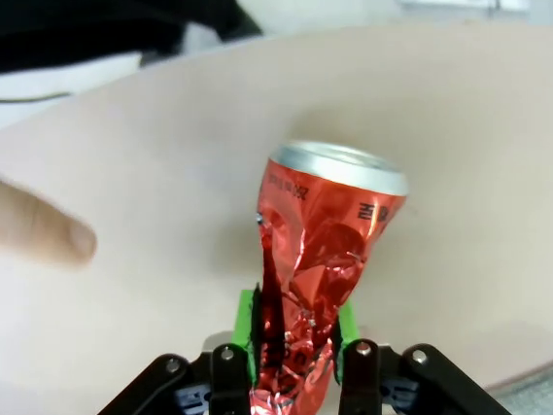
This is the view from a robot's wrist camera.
**Report the depth value at point (337, 98). Use centimetres.**
15.8 cm

**Estimate depth: point (538, 39). Use centimetres.**
14.0 cm

**Tell me how far into the scene point (86, 90) sits, measured from the camera. Use centimetres.**
16.0 cm

**Is point (340, 286) nearer the camera than point (531, 400) is? Answer yes or no.**
Yes

**So which is further, point (506, 63) or point (375, 400)?**
Point (506, 63)

